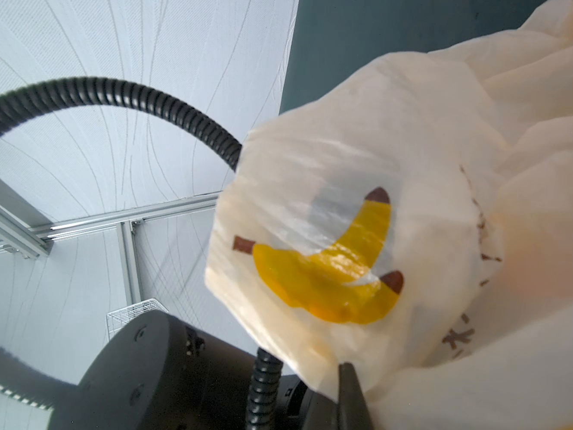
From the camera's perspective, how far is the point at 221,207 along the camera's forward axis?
0.102 metres

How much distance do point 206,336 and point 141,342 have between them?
0.085 ft

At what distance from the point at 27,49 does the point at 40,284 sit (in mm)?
530

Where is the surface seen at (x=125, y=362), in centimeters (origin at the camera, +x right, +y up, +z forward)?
(-6.6, -5.8, 13.3)

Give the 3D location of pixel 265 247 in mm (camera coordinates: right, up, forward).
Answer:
(-6, -10, 96)

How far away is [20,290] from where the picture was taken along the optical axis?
773 millimetres

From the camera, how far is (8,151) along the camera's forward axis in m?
0.613

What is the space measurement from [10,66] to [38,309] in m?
0.515

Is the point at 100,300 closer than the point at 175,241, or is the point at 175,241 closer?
the point at 100,300

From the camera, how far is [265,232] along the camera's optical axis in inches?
3.79

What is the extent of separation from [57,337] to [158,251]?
263mm

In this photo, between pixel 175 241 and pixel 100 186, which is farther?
pixel 175 241

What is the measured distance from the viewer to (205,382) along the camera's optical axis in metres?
0.128

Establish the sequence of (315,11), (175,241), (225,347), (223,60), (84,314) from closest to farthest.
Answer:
(225,347)
(315,11)
(223,60)
(84,314)
(175,241)

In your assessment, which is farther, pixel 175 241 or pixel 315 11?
pixel 175 241

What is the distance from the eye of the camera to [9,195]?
2.338ft

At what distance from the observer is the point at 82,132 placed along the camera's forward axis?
2.031ft

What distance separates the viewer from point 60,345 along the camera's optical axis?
0.733 m

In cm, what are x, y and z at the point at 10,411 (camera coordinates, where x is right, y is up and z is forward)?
(-54.5, -36.9, 67.4)

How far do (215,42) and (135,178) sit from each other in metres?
0.404

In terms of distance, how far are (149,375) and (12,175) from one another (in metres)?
0.743

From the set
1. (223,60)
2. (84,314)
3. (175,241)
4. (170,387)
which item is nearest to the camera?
(170,387)

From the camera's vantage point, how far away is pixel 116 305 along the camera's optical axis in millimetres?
781
